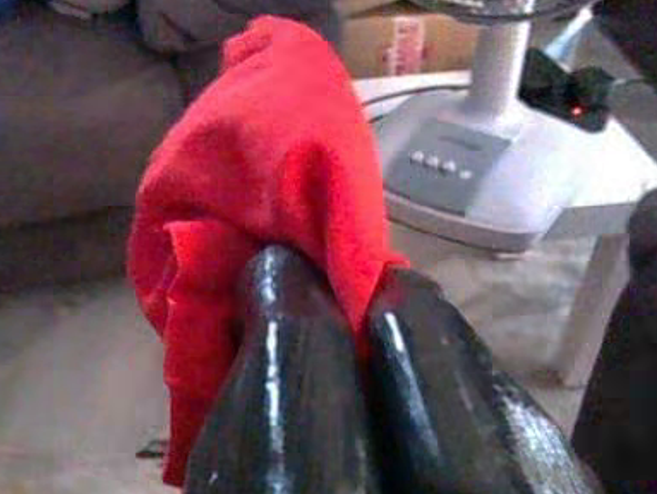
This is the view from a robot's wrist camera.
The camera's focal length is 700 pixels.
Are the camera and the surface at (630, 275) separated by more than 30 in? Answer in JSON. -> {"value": false}
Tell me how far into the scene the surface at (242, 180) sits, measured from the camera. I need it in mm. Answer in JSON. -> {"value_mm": 94}
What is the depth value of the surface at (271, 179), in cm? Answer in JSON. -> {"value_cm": 8.9}
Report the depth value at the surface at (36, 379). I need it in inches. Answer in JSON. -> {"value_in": 40.0}
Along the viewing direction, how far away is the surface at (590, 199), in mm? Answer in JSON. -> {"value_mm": 805}
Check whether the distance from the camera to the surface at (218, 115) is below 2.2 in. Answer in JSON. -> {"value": false}
